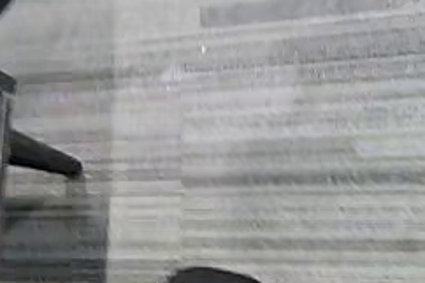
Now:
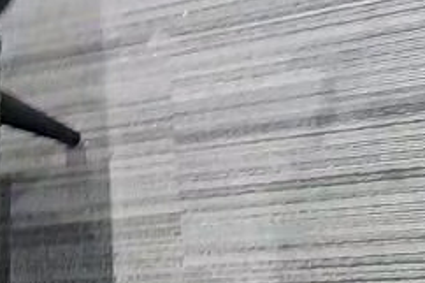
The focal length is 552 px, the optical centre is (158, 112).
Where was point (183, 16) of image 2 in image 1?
[201, 52]
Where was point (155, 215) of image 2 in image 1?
[154, 260]
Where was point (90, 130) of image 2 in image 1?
[93, 162]
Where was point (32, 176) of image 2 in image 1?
[27, 204]
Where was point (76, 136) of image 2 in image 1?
[77, 167]
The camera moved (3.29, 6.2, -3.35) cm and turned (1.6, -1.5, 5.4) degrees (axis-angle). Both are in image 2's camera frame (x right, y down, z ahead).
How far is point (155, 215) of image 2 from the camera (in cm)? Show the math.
Match in image 1: (154, 260)
Lens distortion: small
Without the rotation = (154, 260) rotated by (-1.6, 1.5, -5.4) degrees = (183, 276)
Parallax in y = 276 - 215 = 61 px
Pixels from centre = 276 - 112 = 164 px
Depth = (focal length × move down - pixels from centre × move ahead) / parallax = (552 × 6.2 - 164 × (-3.35)) / 61 = (3422.4 - (-549.4)) / 61 = 3971.8 / 61 = 65.1 cm
